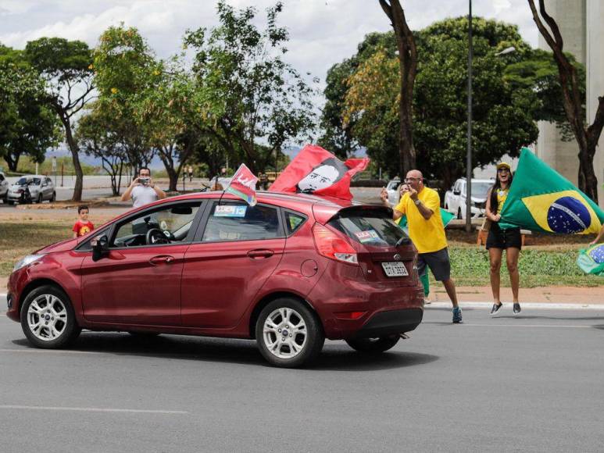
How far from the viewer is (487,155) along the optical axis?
5066 cm

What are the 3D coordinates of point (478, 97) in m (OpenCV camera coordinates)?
(8.46, -6.20, 50.19)

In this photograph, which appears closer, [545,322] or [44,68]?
[545,322]

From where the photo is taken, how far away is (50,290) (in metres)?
9.80

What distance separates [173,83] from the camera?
113 feet

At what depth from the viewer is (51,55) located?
2039 inches

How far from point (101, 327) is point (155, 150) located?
2428 inches

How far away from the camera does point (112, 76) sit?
41.0 m

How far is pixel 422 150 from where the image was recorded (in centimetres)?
5178

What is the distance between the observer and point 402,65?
89.0 feet

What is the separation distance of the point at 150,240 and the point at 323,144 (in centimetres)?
5315

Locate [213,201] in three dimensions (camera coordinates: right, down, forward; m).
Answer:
(-0.79, -0.23, 9.35)

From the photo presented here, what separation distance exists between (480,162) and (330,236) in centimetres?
4465

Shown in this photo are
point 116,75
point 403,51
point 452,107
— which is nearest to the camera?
point 403,51

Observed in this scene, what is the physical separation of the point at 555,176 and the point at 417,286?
436 centimetres

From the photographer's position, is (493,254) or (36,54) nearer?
(493,254)

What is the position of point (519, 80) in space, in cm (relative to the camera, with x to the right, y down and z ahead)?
(1072, -723, 5172)

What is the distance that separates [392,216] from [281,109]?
24890mm

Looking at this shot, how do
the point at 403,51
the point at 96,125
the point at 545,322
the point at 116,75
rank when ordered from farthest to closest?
the point at 96,125
the point at 116,75
the point at 403,51
the point at 545,322

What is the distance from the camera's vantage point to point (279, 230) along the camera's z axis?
896cm

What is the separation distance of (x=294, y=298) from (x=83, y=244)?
2.28 meters

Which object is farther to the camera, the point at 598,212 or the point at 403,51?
the point at 403,51

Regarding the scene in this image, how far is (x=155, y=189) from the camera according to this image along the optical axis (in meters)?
14.8
